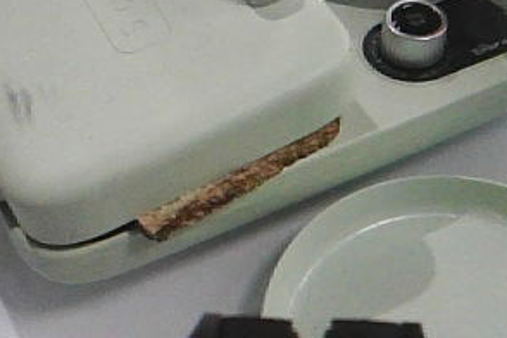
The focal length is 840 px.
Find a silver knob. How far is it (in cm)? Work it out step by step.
Location: (413, 30)
Edges: (381, 33), (445, 33)
Span in the image = 445 - 381 = 64 px
Real span: about 3.2 cm
Distance from the camera = focal length * real span / span in the image = 840 * 3.2 / 64 = 42.0 cm
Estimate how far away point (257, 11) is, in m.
0.381
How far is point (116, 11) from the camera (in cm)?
38.6
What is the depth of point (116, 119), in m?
0.351
